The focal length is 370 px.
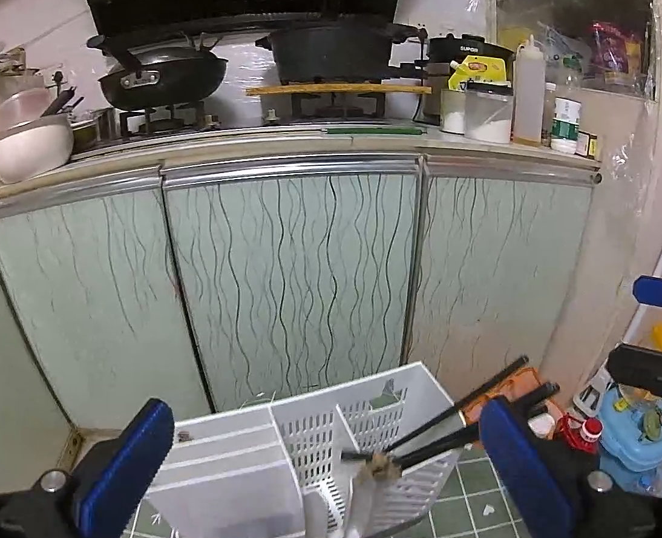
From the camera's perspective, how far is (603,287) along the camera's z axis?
670mm

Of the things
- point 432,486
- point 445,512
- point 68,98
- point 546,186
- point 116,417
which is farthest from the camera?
point 116,417

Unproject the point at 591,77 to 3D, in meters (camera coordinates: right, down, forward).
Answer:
(0.615, -0.472, 0.636)

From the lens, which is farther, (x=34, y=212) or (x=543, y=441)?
(x=34, y=212)

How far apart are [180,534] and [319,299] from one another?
524 millimetres

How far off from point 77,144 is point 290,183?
53.3 cm

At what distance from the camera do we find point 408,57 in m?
1.021

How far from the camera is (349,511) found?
24.1cm

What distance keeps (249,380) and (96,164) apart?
0.549 m

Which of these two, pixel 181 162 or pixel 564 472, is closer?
pixel 564 472

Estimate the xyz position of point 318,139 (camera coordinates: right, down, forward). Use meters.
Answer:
(-0.019, -0.211, 0.580)

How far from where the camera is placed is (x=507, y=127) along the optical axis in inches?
25.46

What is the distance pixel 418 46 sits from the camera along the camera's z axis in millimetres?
1005

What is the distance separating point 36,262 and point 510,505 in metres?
0.901

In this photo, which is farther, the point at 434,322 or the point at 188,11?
the point at 188,11

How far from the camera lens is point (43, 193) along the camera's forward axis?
532mm

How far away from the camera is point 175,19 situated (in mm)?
846

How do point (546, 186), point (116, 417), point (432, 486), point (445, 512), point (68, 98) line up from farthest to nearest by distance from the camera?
1. point (116, 417)
2. point (546, 186)
3. point (68, 98)
4. point (445, 512)
5. point (432, 486)

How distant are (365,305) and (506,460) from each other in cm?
64.3

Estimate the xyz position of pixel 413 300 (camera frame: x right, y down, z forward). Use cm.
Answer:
(16.3, 6.1, 72.2)

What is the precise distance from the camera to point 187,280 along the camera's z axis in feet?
2.154

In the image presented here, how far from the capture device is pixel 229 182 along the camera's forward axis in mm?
591

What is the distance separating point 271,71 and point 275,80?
33 millimetres
